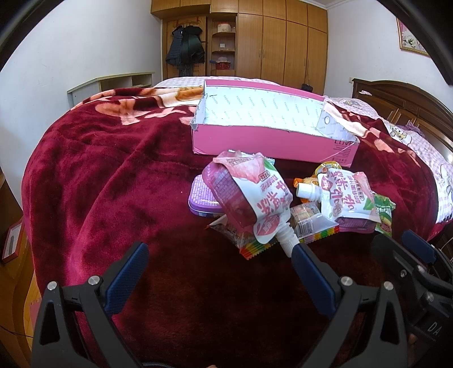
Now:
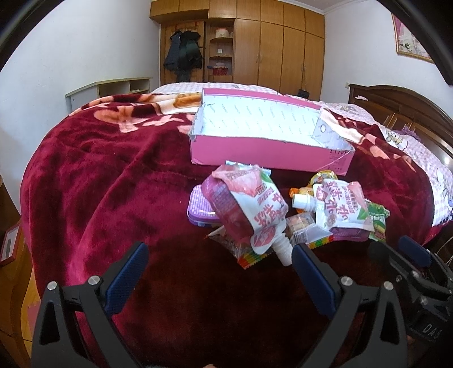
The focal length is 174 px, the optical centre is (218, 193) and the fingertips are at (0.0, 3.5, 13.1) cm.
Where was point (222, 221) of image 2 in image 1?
[224, 210]
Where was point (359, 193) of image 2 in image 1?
[364, 183]
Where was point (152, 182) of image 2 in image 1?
[153, 172]
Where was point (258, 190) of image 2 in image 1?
[261, 177]
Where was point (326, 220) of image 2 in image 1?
[331, 210]
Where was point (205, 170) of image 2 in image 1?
[207, 160]
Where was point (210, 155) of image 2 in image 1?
[212, 145]
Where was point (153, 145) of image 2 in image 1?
[155, 136]
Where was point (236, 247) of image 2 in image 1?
[238, 237]
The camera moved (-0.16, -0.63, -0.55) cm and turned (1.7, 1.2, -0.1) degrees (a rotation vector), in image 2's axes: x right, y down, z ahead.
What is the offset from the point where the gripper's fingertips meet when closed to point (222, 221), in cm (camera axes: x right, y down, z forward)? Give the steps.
In image 1: (224, 210)
Lens distortion: small
With the camera's turn undone = (224, 210) rotated by (-1.7, -1.2, 0.1) degrees = (220, 215)
Disparity in y = 215 - 221 = -6 px, too small to triangulate
Depth ≈ 13.2 cm
Right of the camera = (x - centre x) · depth / focal length = (222 - 218) · 13.2 / 174 = 0.3 cm
Down from the camera = (y - centre y) · depth / focal length = (221 - 193) · 13.2 / 174 = 2.1 cm
Offset = (right, down, depth) - fingertips = (0.3, 2.1, 13.2) - (0.0, 3.5, 13.1) = (0.3, -1.4, 0.1) cm
Would closing now pinch that exact spot? maybe
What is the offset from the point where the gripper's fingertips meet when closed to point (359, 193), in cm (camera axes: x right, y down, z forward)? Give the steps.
In image 1: (364, 183)
Lens distortion: too large to triangulate
Depth ≈ 15.0 cm
Right of the camera ≈ 16.0 cm
Down from the camera ≈ 0.0 cm
Offset = (right, down, depth) - fingertips = (16.0, 0.0, 15.0) - (0.0, 3.5, 13.1) = (16.0, -3.5, 1.9) cm
Would closing now pinch that exact spot? no
